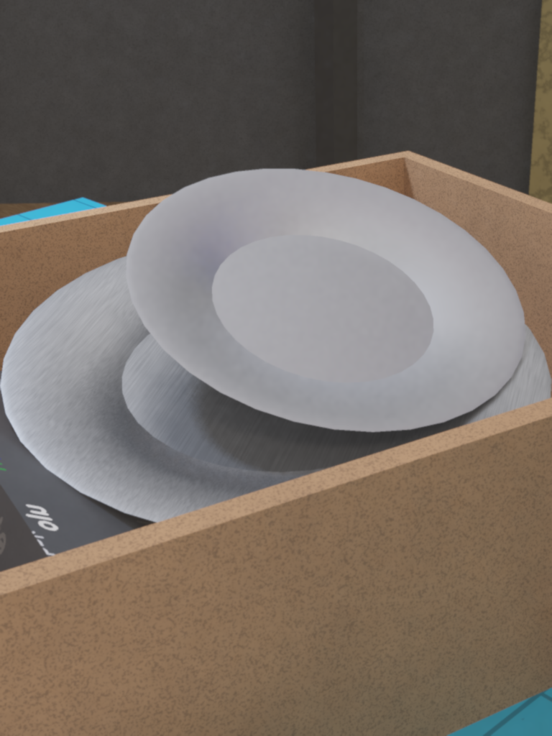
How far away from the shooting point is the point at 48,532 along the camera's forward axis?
0.37m

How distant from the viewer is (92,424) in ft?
1.51

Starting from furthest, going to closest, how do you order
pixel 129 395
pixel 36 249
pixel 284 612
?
pixel 36 249 → pixel 129 395 → pixel 284 612

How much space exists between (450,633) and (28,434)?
178mm

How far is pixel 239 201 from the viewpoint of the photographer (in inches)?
21.76

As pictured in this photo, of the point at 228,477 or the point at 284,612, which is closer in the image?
the point at 284,612

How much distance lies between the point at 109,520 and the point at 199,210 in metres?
0.19

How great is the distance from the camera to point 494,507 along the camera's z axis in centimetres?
38.1

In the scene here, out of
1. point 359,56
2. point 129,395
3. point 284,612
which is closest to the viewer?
point 284,612

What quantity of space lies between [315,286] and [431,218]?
3.10 inches

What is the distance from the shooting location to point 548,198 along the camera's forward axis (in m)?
3.03

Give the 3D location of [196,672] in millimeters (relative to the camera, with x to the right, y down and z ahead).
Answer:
(-24, 91, 342)

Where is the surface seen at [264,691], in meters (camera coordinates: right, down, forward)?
(-0.004, 0.102, 0.360)

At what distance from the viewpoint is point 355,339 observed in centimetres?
50.5

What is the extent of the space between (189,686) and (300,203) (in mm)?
284

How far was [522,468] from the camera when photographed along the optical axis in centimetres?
38.1

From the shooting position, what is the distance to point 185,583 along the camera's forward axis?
32.7cm

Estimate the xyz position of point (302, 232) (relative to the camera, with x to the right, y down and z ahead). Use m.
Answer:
(0.013, -0.066, 0.556)

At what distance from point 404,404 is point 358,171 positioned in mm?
229

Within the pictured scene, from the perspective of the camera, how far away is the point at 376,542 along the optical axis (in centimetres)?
36.0

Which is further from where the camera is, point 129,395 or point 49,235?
point 49,235

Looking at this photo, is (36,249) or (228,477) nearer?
(228,477)

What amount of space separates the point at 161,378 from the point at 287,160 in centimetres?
266.7
